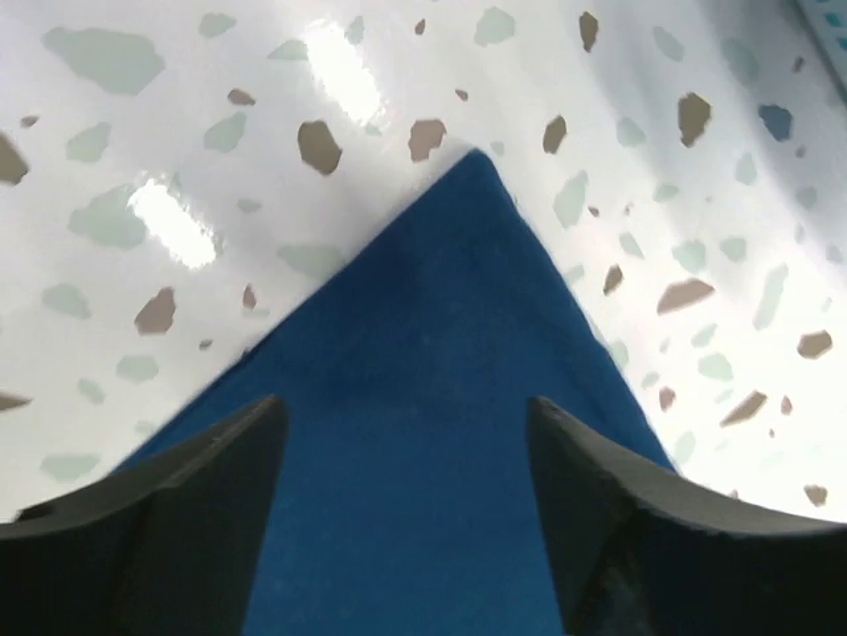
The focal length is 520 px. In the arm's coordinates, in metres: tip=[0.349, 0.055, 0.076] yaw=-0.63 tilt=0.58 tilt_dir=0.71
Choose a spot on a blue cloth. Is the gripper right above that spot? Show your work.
Blue cloth: pixel (406, 367)
Going straight down, the gripper lands at: (386, 338)
Gap right in the picture ≈ 0.009 m
Gap up in the picture ≈ -0.014 m
Picture right, in the arm's axes = (cos(yaw), sin(yaw)) = (cos(-0.63), sin(-0.63)) = (0.808, -0.589)
Picture up, in the arm's axes = (-sin(yaw), cos(yaw)) = (0.589, 0.808)
Move = gap right · picture right + gap up · picture up = 0.009 · (0.808, -0.589) + (-0.014) · (0.589, 0.808) = (-0.001, -0.017) m
Target = tip + move = (0.349, 0.055) + (-0.001, -0.017) = (0.348, 0.038) m
Length of the move = √((-0.001)² + (-0.017)²) = 0.017 m
Lined up (within 0.02 m)? 0.017 < 0.02, so yes
